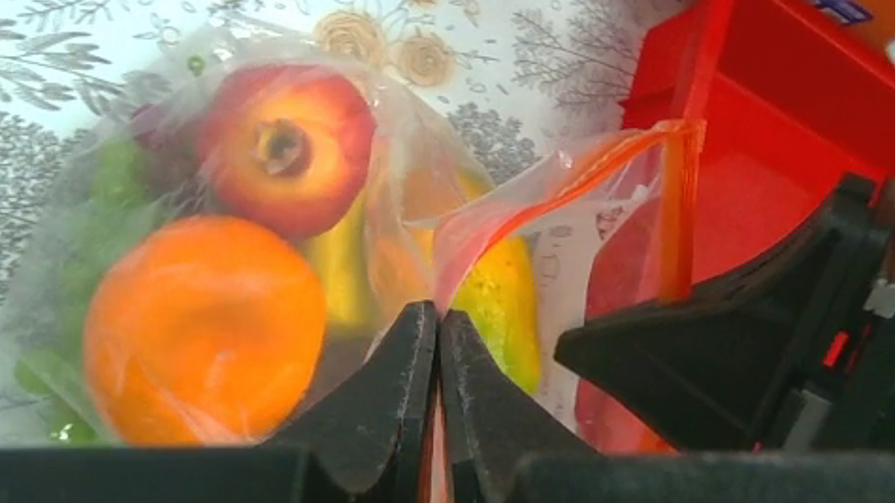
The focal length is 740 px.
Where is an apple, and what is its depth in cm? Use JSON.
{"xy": [289, 127], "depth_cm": 29.1}
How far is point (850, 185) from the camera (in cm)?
22.5
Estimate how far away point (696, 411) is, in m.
0.250
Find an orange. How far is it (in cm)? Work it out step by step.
Position in the image: (204, 323)
Edges: (85, 330), (323, 330)
Span in the image = 323 - 85 = 238 px
Actual span ~ 7.7 cm
Depth = focal length * actual span / span in the image = 740 * 7.7 / 238 = 23.9 cm
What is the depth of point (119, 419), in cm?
23.6
